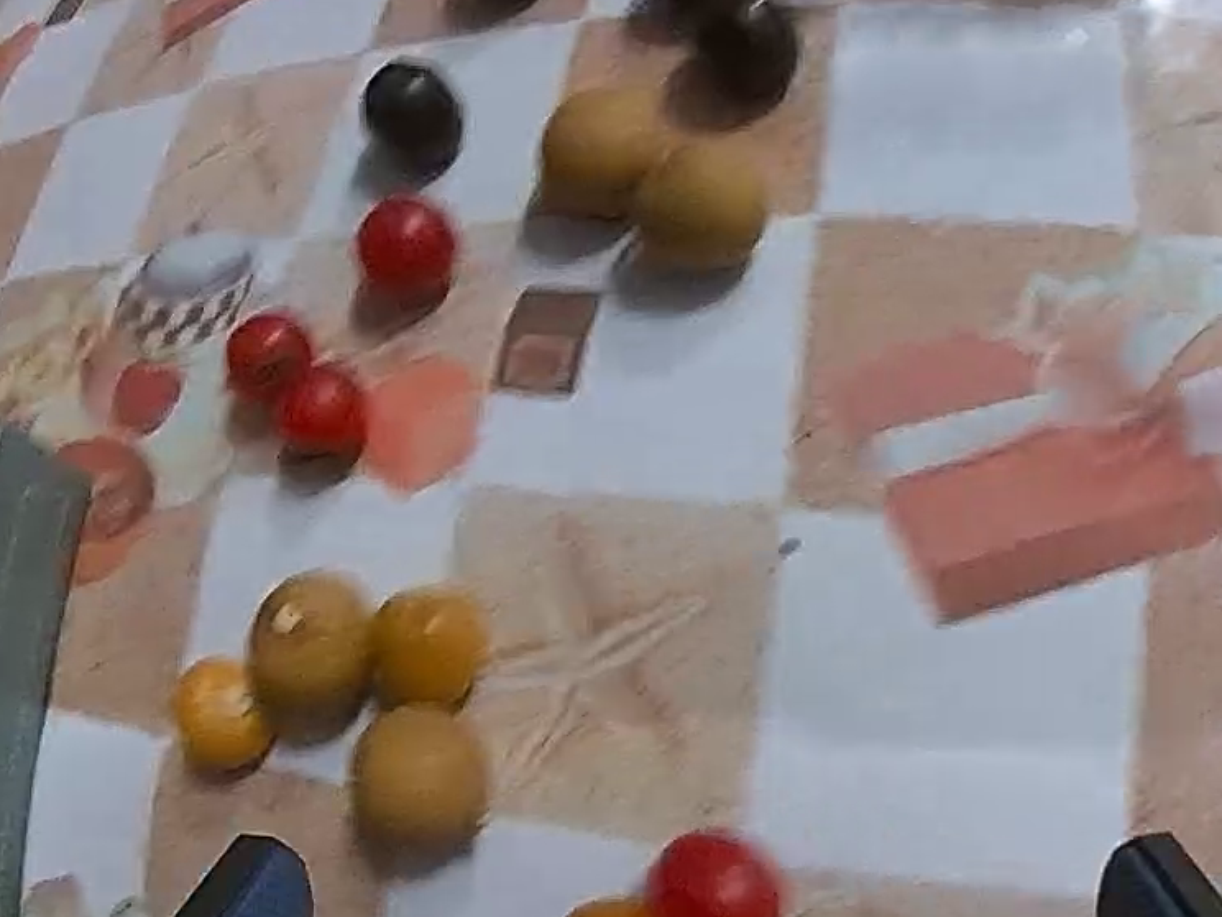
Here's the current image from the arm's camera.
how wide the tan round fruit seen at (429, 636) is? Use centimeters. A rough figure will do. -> 2 cm
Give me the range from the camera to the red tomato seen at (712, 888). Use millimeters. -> 151 mm
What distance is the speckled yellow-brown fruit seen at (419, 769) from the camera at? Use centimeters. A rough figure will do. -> 17 cm
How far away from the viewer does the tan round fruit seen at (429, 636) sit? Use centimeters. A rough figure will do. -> 18 cm
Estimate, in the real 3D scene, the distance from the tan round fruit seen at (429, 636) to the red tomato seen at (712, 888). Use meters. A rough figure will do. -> 0.07 m
